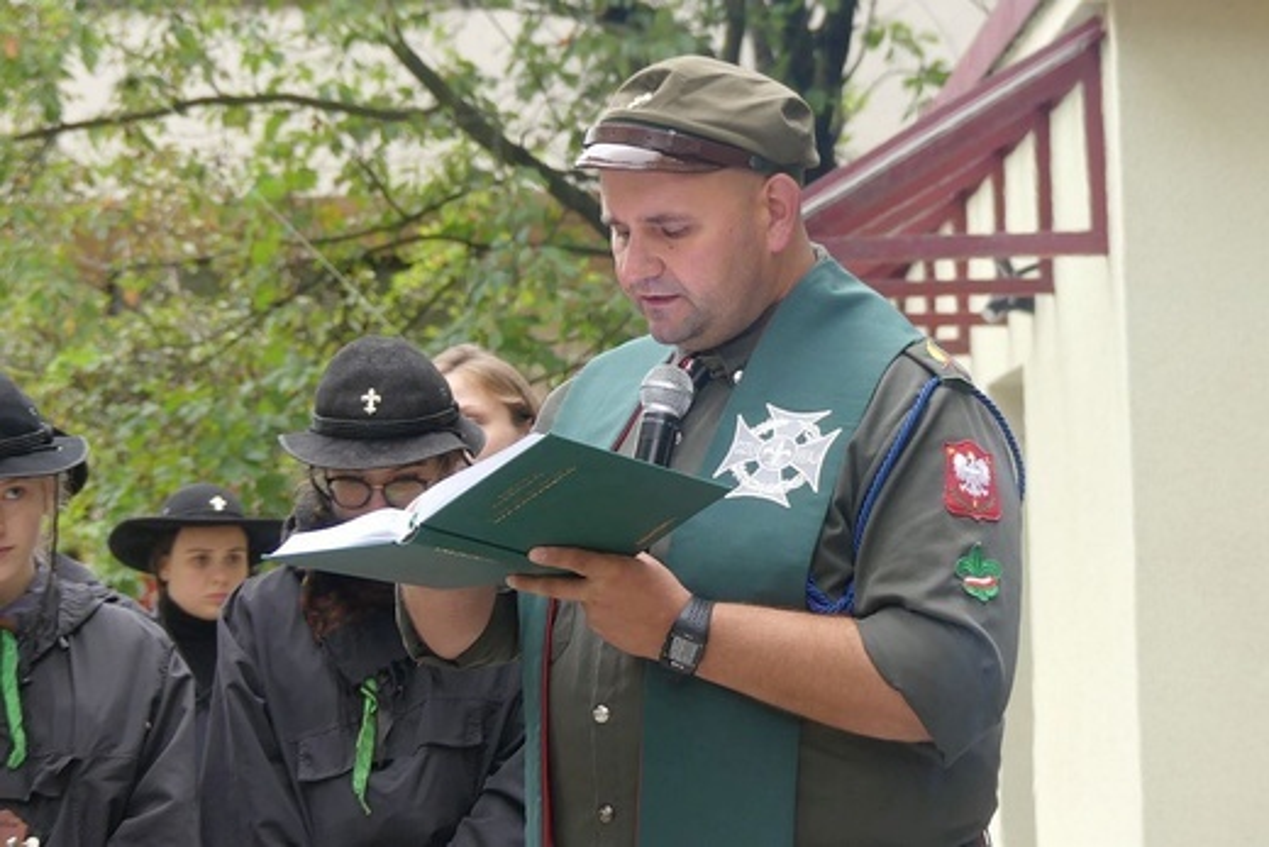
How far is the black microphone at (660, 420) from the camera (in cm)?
700.8
